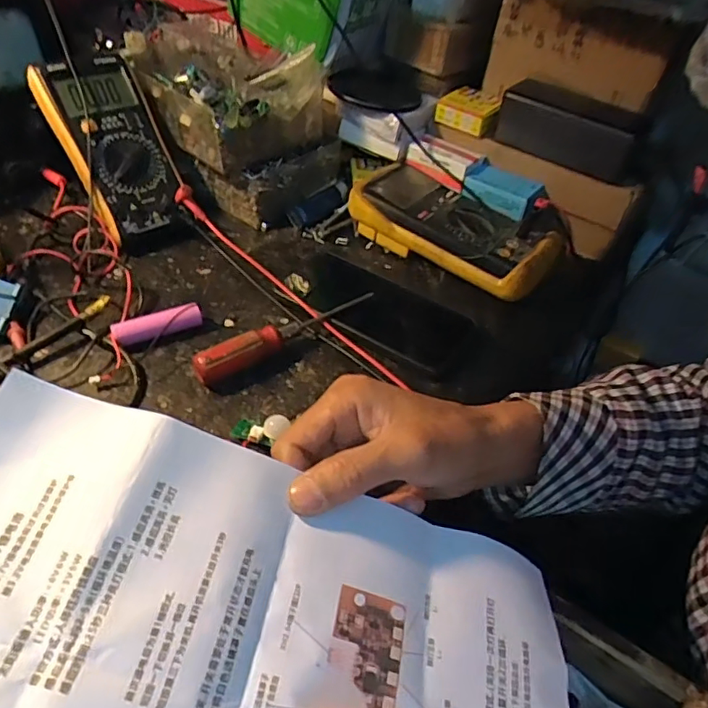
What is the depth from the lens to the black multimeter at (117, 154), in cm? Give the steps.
Opposite edges: (59, 63), (153, 250)
Real size parallel to the image plane ≈ 19.0 cm
Size in the image = sqrt((153 - 59)^2 + (250 - 63)^2) = 209 px
Focal length ≈ 550 px
Depth = focal length * real size / size in the image = 550 * 19.0 / 209 = 50.0 cm
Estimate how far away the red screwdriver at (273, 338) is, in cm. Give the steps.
Opposite edges: (194, 372), (373, 294)
Real size parallel to the image plane ≈ 14.9 cm
Size in the image = sqrt((373 - 194)^2 + (372 - 294)^2) = 195 px
Depth = focal length * real size / size in the image = 550 * 14.9 / 195 = 42.0 cm
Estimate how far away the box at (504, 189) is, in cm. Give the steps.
Opposite edges: (468, 171), (534, 205)
Real size parallel to the image plane ≈ 7.4 cm
Size in the image = sqrt((534 - 468)^2 + (205 - 171)^2) = 74 px
Depth = focal length * real size / size in the image = 550 * 7.4 / 74 = 55.0 cm
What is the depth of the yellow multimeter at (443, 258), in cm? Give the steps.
Opposite edges: (352, 189), (548, 274)
Real size parallel to the image plane ≈ 20.2 cm
Size in the image = sqrt((548 - 352)^2 + (274 - 189)^2) = 214 px
Depth = focal length * real size / size in the image = 550 * 20.2 / 214 = 51.9 cm
